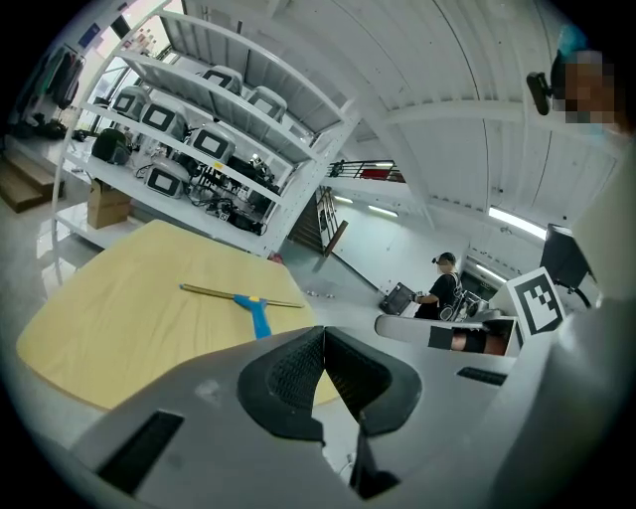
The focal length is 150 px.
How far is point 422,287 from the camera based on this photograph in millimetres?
3224

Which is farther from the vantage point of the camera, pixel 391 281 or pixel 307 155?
pixel 391 281

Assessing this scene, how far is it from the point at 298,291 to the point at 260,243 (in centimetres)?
85.5

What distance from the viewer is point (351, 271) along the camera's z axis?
452.2 centimetres

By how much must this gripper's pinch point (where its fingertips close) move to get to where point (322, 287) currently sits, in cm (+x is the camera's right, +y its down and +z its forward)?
(4.2, 54.0, 254.7)

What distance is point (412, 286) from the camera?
3.39 metres

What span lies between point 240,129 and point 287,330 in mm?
1693

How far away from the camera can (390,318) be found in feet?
0.42

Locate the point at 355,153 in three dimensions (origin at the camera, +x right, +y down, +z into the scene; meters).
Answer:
(1.366, -3.895, 5.077)

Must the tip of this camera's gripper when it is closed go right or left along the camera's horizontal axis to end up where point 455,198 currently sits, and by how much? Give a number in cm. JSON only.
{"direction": "right", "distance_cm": 252.7}

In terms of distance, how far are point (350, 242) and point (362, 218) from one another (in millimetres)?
941

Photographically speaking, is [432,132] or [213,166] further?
[432,132]

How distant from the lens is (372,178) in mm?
4390

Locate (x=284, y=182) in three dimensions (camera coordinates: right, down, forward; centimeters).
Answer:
(-37.5, -77.8, 150.4)

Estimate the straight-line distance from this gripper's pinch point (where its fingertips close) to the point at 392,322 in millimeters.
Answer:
63

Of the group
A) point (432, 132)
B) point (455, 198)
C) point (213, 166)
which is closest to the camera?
point (213, 166)

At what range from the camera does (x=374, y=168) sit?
4.46 metres

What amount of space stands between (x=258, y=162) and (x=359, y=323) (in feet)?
8.43

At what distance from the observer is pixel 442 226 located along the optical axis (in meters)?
3.26

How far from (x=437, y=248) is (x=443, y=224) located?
685 mm

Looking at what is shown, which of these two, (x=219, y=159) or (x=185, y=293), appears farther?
(x=219, y=159)

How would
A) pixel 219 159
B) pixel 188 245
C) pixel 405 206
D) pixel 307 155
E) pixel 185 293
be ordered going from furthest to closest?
1. pixel 405 206
2. pixel 307 155
3. pixel 219 159
4. pixel 188 245
5. pixel 185 293

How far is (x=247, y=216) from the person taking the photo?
1.27 metres

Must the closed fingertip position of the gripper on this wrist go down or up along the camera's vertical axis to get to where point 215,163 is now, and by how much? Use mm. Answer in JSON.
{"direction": "up", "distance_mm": 612}

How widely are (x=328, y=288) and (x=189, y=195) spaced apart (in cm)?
245.8

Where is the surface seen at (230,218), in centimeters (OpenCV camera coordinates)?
(-77.2, -31.6, 116.9)

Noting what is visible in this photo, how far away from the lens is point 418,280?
3332 mm
